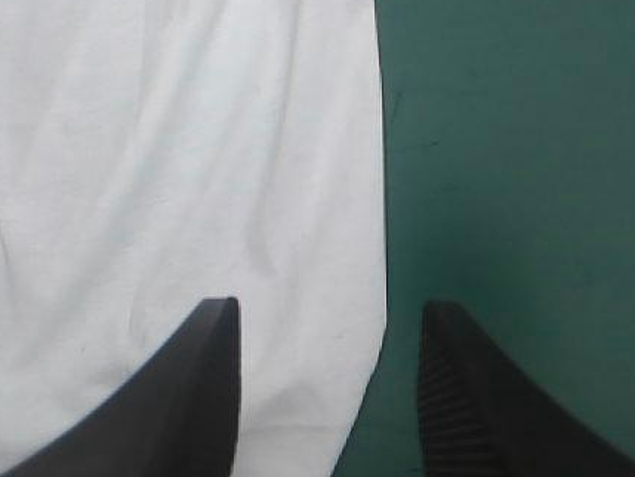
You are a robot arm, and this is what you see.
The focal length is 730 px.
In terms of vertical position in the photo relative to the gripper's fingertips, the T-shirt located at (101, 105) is further up.
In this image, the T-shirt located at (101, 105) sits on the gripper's left.
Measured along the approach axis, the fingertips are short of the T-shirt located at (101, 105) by 24.5 centimetres.
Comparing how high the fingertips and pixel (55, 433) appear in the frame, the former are higher.
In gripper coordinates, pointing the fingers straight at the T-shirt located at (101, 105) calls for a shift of 11.1 centimetres to the left and 3.0 centimetres down.
